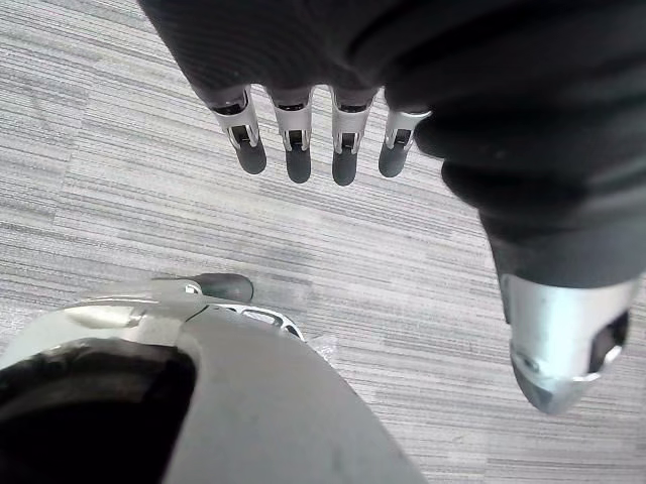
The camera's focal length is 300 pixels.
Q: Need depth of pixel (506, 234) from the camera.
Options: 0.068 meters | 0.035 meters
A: 0.068 meters
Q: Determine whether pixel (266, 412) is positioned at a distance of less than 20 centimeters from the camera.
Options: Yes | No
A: Yes
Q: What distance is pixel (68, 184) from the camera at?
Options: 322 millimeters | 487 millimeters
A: 487 millimeters
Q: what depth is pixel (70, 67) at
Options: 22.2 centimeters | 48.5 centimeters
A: 48.5 centimeters
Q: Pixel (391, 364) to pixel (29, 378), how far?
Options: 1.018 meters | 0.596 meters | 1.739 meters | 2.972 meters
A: 0.596 meters
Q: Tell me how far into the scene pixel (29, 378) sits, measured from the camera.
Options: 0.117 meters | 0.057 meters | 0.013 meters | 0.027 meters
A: 0.117 meters
